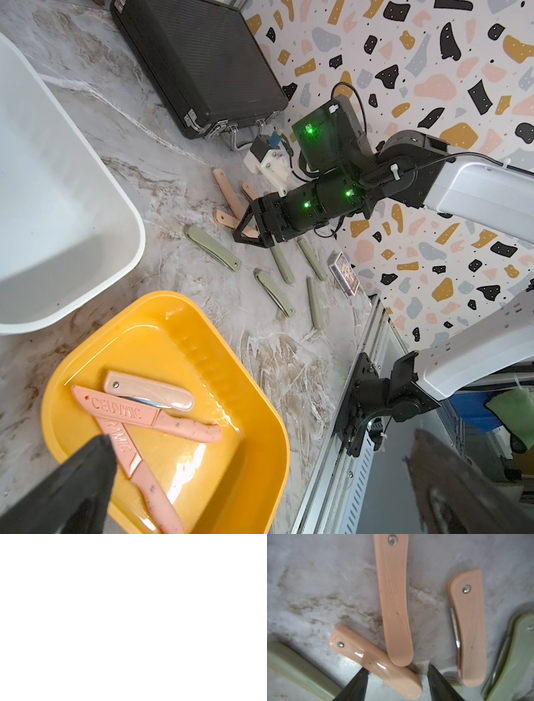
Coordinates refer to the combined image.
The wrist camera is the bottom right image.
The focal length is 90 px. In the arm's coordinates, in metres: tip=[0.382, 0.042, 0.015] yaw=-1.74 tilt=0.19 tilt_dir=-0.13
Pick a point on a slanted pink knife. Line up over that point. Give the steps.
Slanted pink knife: at (375, 663)
Going straight down, the gripper lands at: (399, 670)
Offset right in the picture ≈ -0.021 m
Offset up in the picture ≈ 0.016 m
Picture right, in the arm's axes = (cos(yaw), sin(yaw)) = (cos(-1.74), sin(-1.74)) = (-0.168, -0.986)
Picture up, in the arm's axes = (-sin(yaw), cos(yaw)) = (0.986, -0.168)
Move = offset right * picture right + offset up * picture up = -0.021 * (-0.168, -0.986) + 0.016 * (0.986, -0.168) = (0.019, 0.018) m
Target = tip + move = (0.382, 0.042) + (0.019, 0.018) = (0.401, 0.060) m
Distance to move = sqrt(0.019^2 + 0.018^2) = 0.026 m
Lined up before the move (within 0.02 m)? 0.026 >= 0.02, so no
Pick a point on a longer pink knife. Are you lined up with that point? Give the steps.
Longer pink knife: at (394, 606)
Going straight down, the gripper lands at: (399, 670)
Offset right in the picture ≈ -0.005 m
Offset up in the picture ≈ 0.063 m
Picture right, in the arm's axes = (cos(yaw), sin(yaw)) = (cos(-1.74), sin(-1.74)) = (-0.168, -0.986)
Picture up, in the arm's axes = (-sin(yaw), cos(yaw)) = (0.986, -0.168)
Move = offset right * picture right + offset up * picture up = -0.005 * (-0.168, -0.986) + 0.063 * (0.986, -0.168) = (0.063, -0.006) m
Target = tip + move = (0.382, 0.042) + (0.063, -0.006) = (0.445, 0.036) m
Distance to move = sqrt(0.063^2 + (-0.006)^2) = 0.063 m
Lined up (within 0.02 m)? 0.063 >= 0.02, so no
